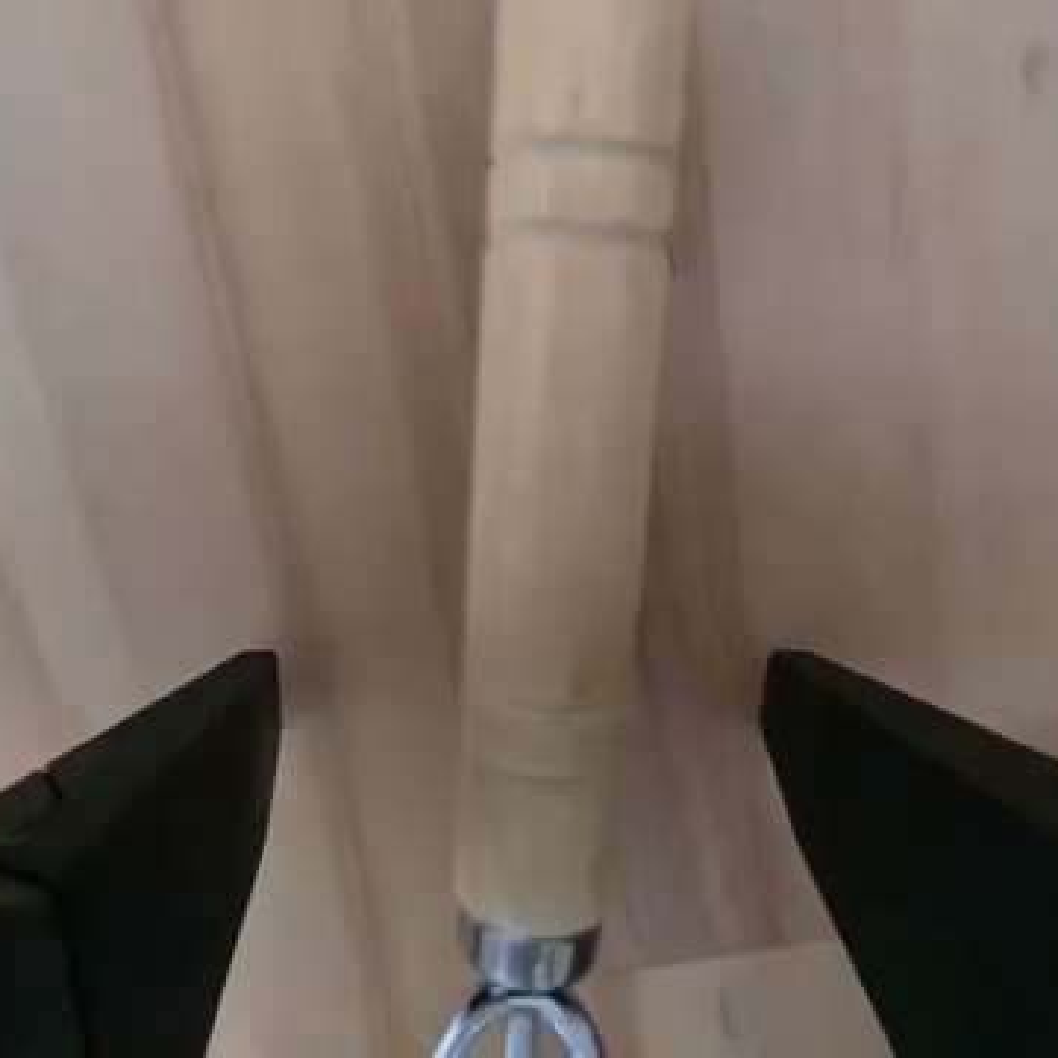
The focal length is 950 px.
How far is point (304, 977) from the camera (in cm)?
12.3
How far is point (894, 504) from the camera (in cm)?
10.4
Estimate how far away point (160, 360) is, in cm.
10.1
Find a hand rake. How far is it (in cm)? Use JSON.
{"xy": [568, 501], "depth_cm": 9.0}
